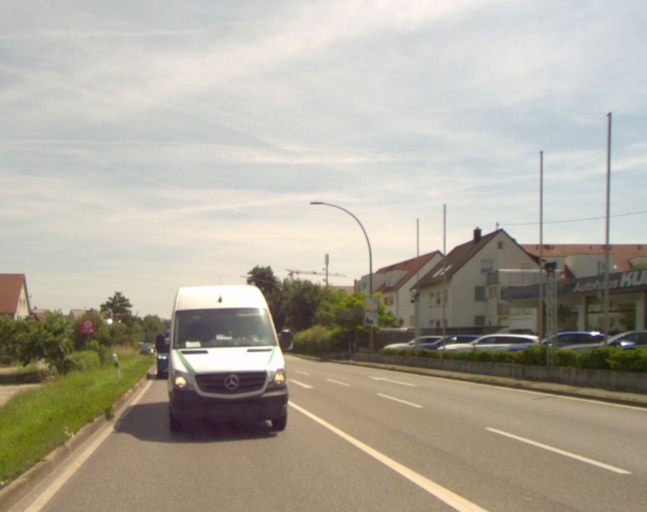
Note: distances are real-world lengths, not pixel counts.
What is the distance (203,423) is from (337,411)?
4.94 m

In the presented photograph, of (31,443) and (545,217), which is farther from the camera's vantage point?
(545,217)

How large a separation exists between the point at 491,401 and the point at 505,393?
7.35 ft

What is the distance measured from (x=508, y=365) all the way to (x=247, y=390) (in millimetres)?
14227

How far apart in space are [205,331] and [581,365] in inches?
442

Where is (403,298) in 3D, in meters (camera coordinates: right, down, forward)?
(9.74, 6.02, 79.82)

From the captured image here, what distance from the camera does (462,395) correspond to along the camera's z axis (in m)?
16.0

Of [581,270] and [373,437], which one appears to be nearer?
[373,437]

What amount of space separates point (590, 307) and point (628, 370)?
71.9 feet

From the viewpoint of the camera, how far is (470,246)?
64655 millimetres

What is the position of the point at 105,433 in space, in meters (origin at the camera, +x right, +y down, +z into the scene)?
(-3.85, 3.10, 9.15)

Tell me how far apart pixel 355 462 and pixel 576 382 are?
11.2 metres

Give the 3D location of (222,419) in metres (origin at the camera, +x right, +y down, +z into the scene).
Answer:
(-1.56, 2.47, 8.26)

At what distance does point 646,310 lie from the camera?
3194cm

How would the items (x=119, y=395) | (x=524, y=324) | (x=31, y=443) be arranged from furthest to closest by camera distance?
1. (x=524, y=324)
2. (x=119, y=395)
3. (x=31, y=443)

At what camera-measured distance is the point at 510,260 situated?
59770mm

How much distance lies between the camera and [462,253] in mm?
64279

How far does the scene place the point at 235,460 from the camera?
732 cm

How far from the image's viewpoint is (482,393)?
16678 mm

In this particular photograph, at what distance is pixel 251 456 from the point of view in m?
7.59

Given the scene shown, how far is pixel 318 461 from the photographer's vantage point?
7420 millimetres

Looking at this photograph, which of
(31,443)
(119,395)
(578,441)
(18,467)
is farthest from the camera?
(119,395)

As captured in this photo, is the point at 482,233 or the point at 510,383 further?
the point at 482,233
